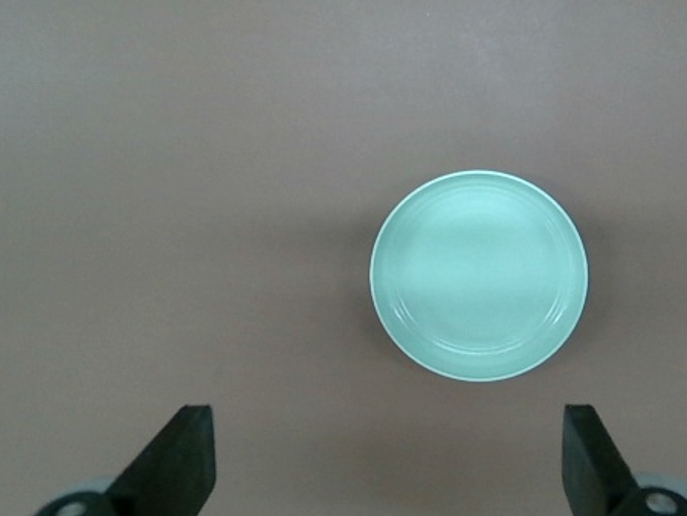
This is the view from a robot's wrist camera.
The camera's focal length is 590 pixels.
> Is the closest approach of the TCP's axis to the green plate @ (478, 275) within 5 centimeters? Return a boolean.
false
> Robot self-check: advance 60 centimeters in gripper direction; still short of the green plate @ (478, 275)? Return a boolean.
false
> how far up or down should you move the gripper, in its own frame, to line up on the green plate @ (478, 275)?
down: 4.9 centimeters
